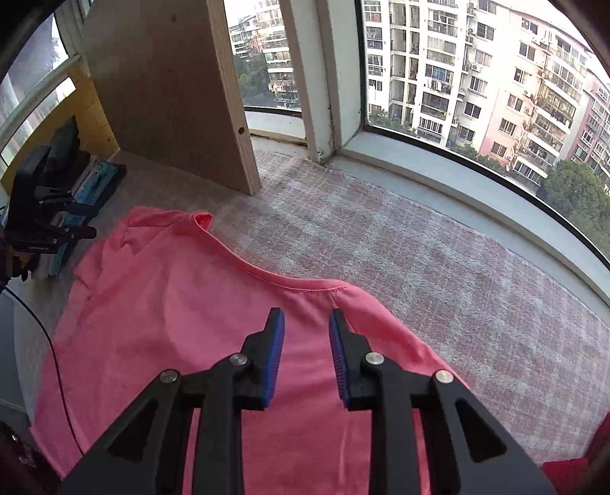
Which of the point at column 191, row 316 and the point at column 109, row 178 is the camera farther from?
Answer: The point at column 109, row 178
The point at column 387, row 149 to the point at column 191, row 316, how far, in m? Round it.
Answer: ~0.25 m
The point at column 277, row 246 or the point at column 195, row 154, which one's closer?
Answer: The point at column 277, row 246
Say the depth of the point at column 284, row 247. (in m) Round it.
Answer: ~0.21 m
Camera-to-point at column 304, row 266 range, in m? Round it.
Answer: ~0.20 m
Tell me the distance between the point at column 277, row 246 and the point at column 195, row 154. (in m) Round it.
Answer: ~0.16 m
